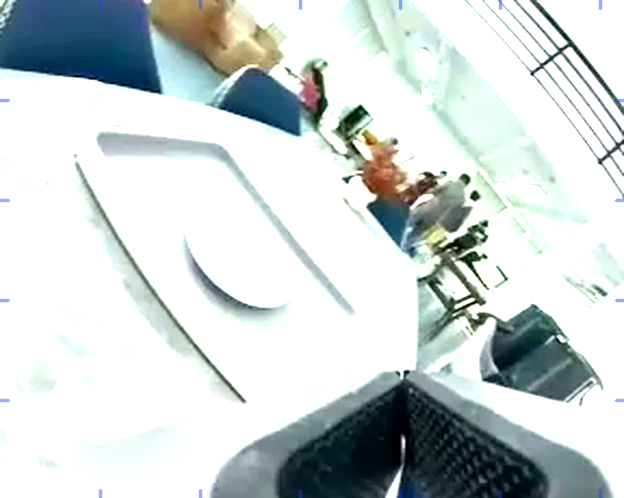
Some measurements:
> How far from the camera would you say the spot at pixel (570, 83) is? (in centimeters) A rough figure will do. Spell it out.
two hundred eighty-five centimetres
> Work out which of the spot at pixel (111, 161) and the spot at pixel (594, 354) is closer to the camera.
the spot at pixel (111, 161)
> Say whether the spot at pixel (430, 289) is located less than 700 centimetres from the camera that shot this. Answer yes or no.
yes
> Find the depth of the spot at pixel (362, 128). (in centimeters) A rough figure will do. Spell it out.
five hundred seventy centimetres
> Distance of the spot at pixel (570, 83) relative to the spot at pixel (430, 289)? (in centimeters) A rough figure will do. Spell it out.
three hundred twelve centimetres
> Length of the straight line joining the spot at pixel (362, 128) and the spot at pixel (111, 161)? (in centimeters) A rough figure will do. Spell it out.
five hundred eighty-five centimetres
